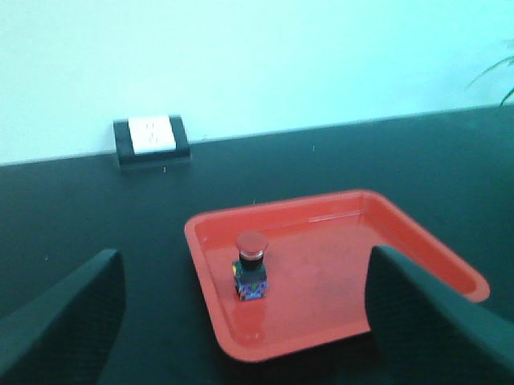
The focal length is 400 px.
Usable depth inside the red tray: 3.1 centimetres
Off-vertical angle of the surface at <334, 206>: 20 deg
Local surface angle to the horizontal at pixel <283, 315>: 1 deg
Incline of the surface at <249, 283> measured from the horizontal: 84 deg
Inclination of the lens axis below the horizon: 30 deg
